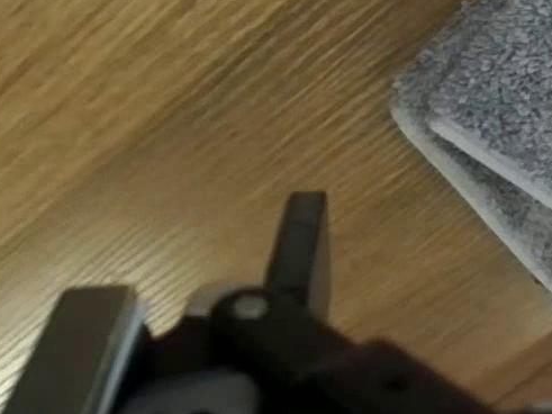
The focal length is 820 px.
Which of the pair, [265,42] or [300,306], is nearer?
[300,306]

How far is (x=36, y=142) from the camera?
0.34m

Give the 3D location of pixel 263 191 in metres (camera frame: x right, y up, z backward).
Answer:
(-0.004, 0.006, -0.340)

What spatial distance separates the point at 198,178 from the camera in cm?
34.1

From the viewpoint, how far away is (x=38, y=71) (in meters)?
0.33

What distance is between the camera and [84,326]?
0.11m

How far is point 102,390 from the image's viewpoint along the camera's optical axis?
0.10 metres

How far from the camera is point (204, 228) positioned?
1.158 feet

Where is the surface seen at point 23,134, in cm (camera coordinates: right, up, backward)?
(-9.6, 2.9, -34.1)

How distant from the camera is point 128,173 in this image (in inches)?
13.55

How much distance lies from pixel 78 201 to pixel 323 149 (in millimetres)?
103

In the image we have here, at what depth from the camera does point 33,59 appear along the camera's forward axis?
0.32 m

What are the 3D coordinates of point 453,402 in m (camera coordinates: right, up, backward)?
(0.019, -0.021, -0.089)

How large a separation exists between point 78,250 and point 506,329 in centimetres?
18.6

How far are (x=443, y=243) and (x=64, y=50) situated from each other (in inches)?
6.54

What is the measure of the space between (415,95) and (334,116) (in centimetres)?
3.5

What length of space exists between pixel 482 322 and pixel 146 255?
147mm

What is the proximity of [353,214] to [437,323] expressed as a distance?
0.217 feet

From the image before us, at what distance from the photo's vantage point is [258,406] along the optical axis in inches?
4.61
